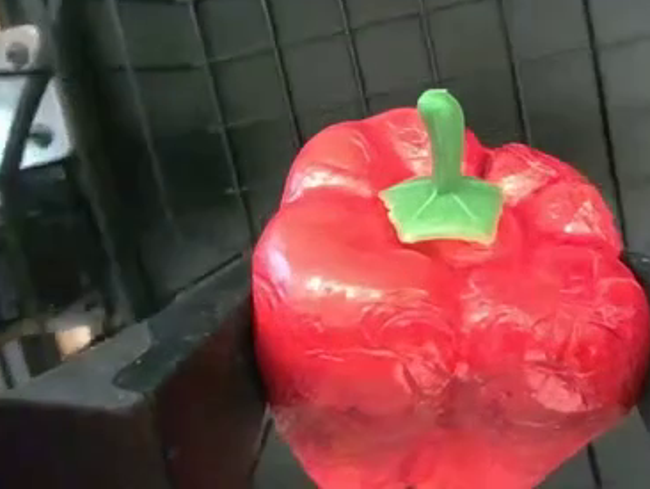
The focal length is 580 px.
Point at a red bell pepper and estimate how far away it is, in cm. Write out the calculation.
Pixel: (446, 303)
Edge pixels: (253, 288), (642, 288)
Size in pixels = 642 − 253 = 389 px
Real size ≈ 6.0 cm
Depth = focal length × real size ÷ size in pixels = 580 × 6.0 ÷ 389 = 8.9 cm
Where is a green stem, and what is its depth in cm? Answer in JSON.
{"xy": [441, 143], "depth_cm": 9.7}
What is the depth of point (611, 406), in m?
0.084
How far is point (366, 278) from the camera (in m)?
0.086
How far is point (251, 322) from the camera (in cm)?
8.6
